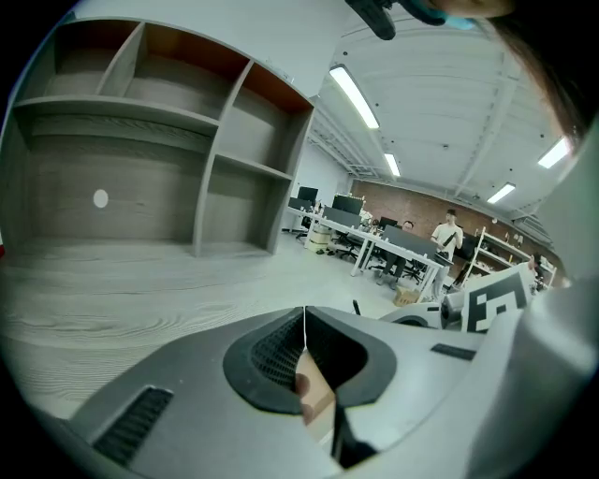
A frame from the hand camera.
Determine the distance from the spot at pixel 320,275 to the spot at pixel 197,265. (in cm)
192.8
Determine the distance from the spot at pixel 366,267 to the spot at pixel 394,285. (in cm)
85.2
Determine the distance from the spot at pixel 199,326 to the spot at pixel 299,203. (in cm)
328.7
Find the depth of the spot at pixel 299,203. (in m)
3.297
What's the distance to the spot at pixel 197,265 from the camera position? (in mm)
300
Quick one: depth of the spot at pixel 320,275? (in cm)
208.2
